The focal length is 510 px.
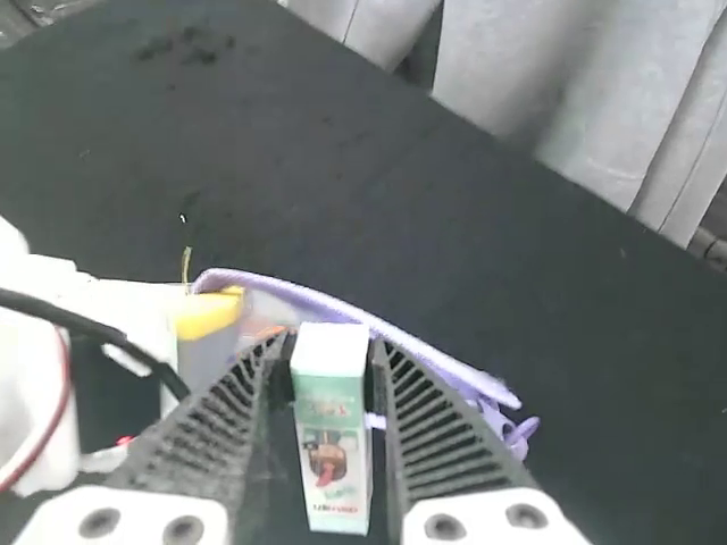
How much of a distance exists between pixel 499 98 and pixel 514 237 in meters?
0.260

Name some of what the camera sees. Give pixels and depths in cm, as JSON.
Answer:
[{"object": "pouch", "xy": [256, 286], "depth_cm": 22.1}, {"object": "small white-and-green box", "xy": [328, 426], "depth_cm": 13.0}]

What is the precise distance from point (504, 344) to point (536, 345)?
0.076 ft

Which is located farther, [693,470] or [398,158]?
[398,158]

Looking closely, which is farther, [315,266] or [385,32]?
[385,32]

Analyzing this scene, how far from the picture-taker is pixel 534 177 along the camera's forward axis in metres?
0.461

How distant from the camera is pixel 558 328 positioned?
39.1 cm

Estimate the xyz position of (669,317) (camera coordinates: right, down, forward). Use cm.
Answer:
(23.6, 3.8, 39.1)

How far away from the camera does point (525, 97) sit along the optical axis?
61.8 centimetres

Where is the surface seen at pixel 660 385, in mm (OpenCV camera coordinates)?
(215, 84, 367)

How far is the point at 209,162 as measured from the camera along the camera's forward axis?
490 mm

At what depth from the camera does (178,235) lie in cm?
45.0

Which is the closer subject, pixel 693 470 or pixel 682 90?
pixel 693 470

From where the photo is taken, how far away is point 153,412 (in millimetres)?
376

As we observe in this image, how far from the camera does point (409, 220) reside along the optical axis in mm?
446

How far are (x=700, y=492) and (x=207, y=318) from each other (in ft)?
1.117

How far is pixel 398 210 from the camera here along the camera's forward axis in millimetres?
452

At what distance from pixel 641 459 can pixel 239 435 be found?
338mm
